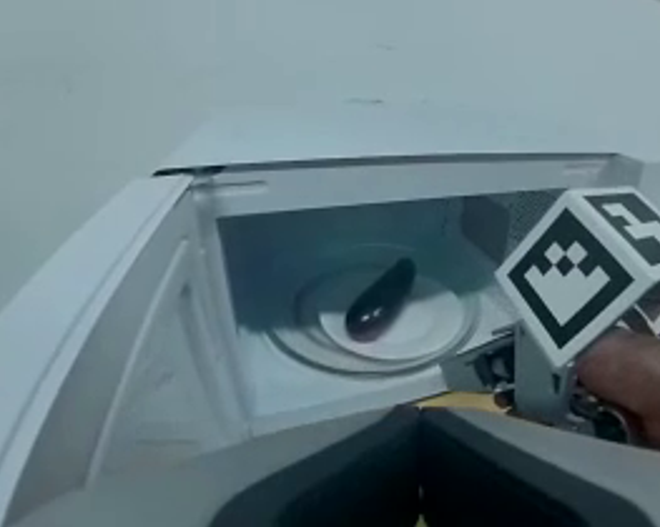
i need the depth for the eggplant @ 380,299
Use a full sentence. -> The distance between the lens and the eggplant @ 380,299 is 39.1 centimetres.
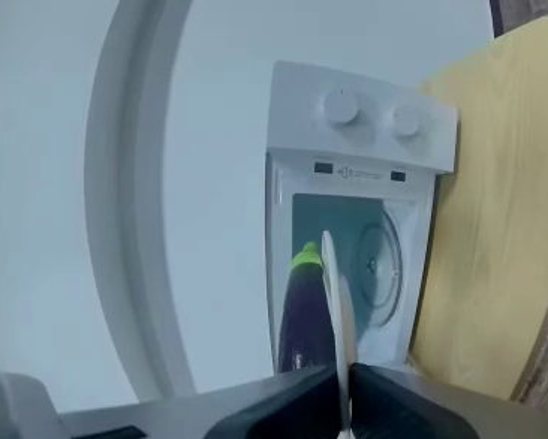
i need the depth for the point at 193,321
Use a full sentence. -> The distance between the lens and the point at 193,321 is 75.0 centimetres.
